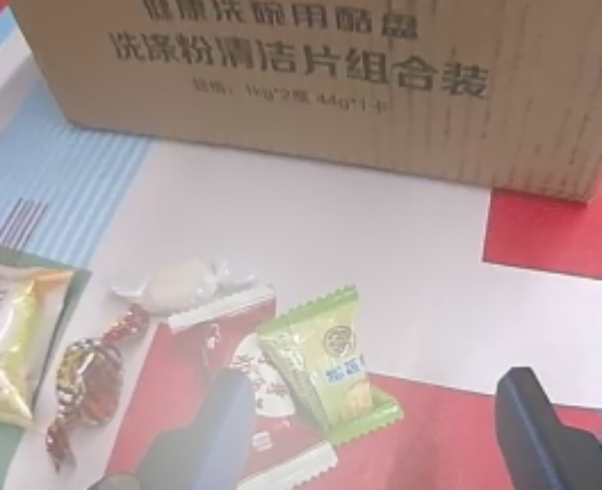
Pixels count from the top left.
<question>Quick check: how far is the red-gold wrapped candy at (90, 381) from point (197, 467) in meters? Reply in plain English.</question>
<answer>The distance separating the red-gold wrapped candy at (90, 381) and point (197, 467) is roughly 0.091 m.</answer>
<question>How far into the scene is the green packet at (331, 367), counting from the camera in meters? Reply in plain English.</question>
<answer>The camera is separated from the green packet at (331, 367) by 0.154 m.</answer>
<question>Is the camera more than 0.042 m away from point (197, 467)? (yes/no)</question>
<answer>Yes</answer>
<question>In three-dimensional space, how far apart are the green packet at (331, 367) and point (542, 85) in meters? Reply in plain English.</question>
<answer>The distance from the green packet at (331, 367) to point (542, 85) is 0.102 m.</answer>
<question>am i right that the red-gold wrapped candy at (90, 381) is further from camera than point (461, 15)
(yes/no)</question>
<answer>Yes</answer>
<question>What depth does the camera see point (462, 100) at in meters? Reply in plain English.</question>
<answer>The distance between the lens and point (462, 100) is 0.165 m.</answer>
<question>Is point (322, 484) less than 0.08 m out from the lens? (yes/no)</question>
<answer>No</answer>
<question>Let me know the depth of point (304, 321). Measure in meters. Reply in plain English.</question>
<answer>The camera sees point (304, 321) at a depth of 0.159 m.</answer>
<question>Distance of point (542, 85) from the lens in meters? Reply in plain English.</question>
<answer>Point (542, 85) appears at a camera distance of 0.148 m.</answer>
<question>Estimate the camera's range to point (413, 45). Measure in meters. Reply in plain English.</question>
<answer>The range from the camera to point (413, 45) is 0.153 m.</answer>
